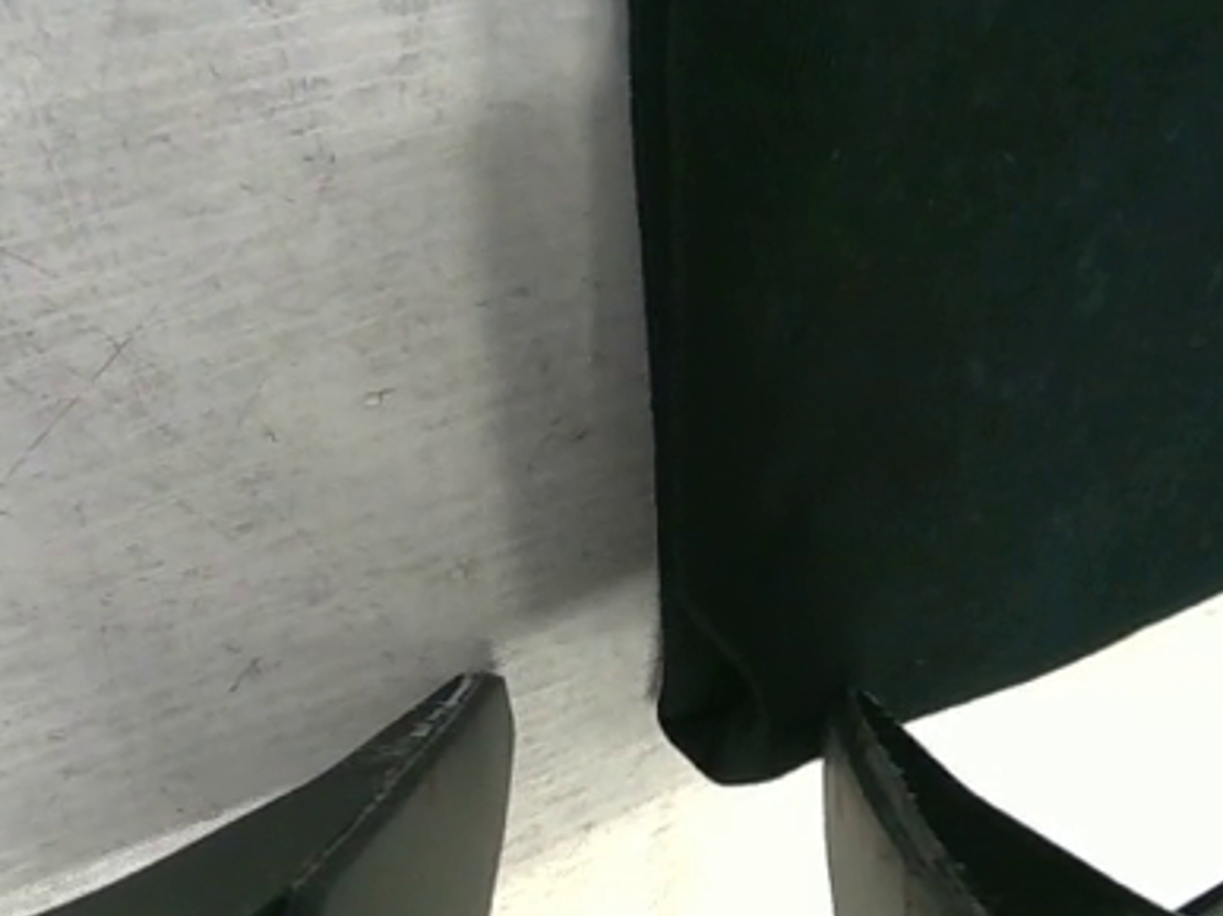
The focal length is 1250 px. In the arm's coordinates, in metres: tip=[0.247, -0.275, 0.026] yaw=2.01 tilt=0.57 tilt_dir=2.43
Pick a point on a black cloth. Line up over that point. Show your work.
Black cloth: at (1145, 184)
Where the gripper would land: (611, 648)
Error right in the image ~ 0.070 m
Error up in the image ~ 0.050 m
Image right, in the arm's axes = (cos(yaw), sin(yaw)) = (cos(2.01), sin(2.01)) = (-0.425, 0.905)
Image up, in the arm's axes = (-sin(yaw), cos(yaw)) = (-0.905, -0.425)
Move = error right * image right + error up * image up = 0.070 * (-0.425, 0.905) + 0.050 * (-0.905, -0.425) = (-0.075, 0.042) m
Goal = tip + move = (0.247, -0.275) + (-0.075, 0.042) = (0.172, -0.233) m
Distance to move = sqrt((-0.075)**2 + 0.042**2) = 0.086 m
Lined up before the move (within 0.02 m)? 0.086 >= 0.02, so no
